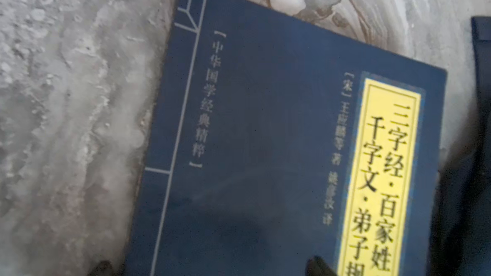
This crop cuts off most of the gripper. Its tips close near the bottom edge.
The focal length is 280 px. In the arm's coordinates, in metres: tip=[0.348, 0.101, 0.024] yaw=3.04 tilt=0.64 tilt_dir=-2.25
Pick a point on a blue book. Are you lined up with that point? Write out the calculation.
Blue book: pixel (291, 169)
Going straight down, the gripper lands at: (203, 269)
Error right in the picture ≈ 0.036 m
Error up in the picture ≈ 0.031 m
Picture right, in the arm's axes = (cos(yaw), sin(yaw)) = (cos(3.04), sin(3.04)) = (-0.995, 0.101)
Picture up, in the arm's axes = (-sin(yaw), cos(yaw)) = (-0.101, -0.995)
Move = error right * picture right + error up * picture up = 0.036 * (-0.995, 0.101) + 0.031 * (-0.101, -0.995) = (-0.039, -0.027) m
New position = tip + move = (0.348, 0.101) + (-0.039, -0.027) = (0.309, 0.074) m
Length of the move = sqrt((-0.039)^2 + (-0.027)^2) = 0.047 m
Lined up (within 0.02 m)? 0.047 >= 0.02, so no
